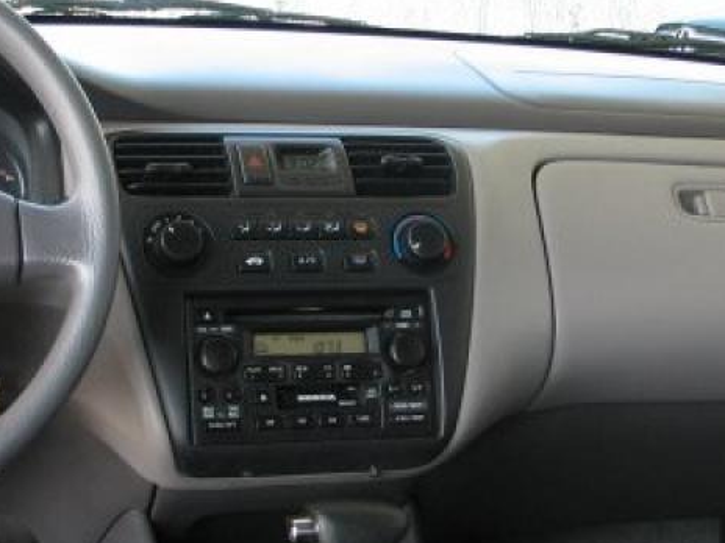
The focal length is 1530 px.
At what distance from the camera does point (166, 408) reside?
2020mm

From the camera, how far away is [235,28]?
8.57ft

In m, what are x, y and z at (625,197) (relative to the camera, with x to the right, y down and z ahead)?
(0.40, -0.11, 2.36)

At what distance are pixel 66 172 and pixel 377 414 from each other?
573mm

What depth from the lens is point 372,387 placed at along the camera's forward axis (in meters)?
2.11

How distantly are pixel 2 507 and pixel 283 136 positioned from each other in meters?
0.70

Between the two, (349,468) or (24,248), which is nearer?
(24,248)

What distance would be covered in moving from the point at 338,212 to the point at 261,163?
127mm

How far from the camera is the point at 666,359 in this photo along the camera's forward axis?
237cm

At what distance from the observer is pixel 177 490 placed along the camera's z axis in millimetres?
2095

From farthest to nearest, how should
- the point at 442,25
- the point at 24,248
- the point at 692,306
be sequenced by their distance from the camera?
1. the point at 442,25
2. the point at 692,306
3. the point at 24,248

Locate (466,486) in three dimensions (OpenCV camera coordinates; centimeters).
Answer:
(16, 34, 246)

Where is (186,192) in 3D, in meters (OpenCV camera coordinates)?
(-0.24, -0.11, 2.05)

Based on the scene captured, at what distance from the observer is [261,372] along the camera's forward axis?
2.06 metres

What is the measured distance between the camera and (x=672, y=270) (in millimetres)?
2338

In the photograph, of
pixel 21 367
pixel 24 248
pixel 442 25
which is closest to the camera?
pixel 24 248

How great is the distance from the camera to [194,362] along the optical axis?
2.03 metres

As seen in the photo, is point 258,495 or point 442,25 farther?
point 442,25

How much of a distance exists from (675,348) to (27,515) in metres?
1.01

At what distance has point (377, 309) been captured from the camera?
2.13m

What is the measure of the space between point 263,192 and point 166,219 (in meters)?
0.15

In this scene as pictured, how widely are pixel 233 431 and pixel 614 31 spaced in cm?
123
